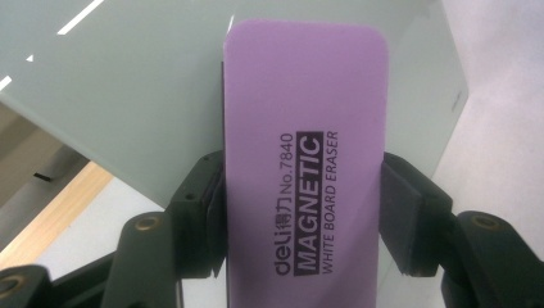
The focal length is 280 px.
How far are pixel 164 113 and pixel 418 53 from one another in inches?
6.52

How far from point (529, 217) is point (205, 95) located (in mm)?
216

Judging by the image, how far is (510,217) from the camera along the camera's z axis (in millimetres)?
183

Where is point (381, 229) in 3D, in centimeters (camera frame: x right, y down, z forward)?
(3.3, 2.3, 8.4)

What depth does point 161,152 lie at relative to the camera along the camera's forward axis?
0.098 meters

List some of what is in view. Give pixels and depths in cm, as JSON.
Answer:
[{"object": "eraser", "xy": [304, 159], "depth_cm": 7.9}, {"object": "board", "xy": [130, 90], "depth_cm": 9.2}]

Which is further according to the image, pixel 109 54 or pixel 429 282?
pixel 429 282

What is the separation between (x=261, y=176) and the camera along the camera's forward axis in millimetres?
77

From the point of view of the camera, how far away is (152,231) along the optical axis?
6.2cm

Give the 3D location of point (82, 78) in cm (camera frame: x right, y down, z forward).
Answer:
(-5.8, -2.3, 8.4)

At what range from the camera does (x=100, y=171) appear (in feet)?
1.238

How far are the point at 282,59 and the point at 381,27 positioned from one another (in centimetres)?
10.4

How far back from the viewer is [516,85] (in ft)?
0.765

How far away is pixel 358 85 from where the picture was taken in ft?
0.266

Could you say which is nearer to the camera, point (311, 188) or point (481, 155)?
point (311, 188)

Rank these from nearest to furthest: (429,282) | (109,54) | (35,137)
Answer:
(109,54)
(429,282)
(35,137)

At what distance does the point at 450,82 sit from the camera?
217 millimetres

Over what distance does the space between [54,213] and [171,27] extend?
14.95 inches
